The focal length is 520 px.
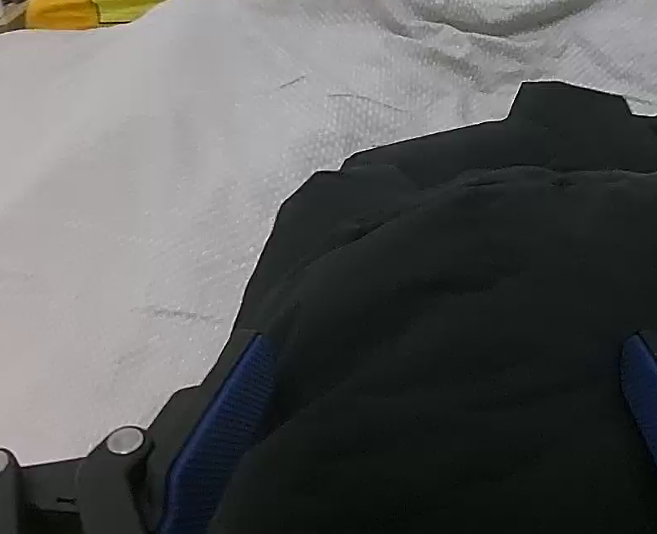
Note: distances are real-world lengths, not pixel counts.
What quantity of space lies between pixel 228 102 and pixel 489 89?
213 millimetres

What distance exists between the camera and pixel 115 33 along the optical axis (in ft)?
1.728

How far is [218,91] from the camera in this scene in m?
0.393

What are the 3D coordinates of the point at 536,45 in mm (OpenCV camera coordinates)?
(186, -202, 411)

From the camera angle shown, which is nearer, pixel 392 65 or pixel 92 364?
pixel 92 364

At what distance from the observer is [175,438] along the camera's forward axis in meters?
0.087

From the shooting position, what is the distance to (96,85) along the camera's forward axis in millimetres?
442

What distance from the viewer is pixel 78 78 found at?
47.4cm

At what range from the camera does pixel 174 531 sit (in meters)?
0.074

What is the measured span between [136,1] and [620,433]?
0.761m

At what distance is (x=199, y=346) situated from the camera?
0.279 meters

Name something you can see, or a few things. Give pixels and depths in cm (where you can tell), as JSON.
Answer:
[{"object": "pale bedspread", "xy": [74, 191], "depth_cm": 36.2}, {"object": "black padded jacket", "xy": [618, 274]}]

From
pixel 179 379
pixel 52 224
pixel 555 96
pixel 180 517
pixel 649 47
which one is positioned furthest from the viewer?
pixel 649 47

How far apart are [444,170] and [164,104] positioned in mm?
249

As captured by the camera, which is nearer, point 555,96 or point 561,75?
point 555,96

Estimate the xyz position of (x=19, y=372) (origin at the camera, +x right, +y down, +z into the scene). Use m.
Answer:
(-0.198, 0.071, 0.278)

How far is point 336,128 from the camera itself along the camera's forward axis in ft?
1.194

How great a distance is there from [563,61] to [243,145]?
296 millimetres
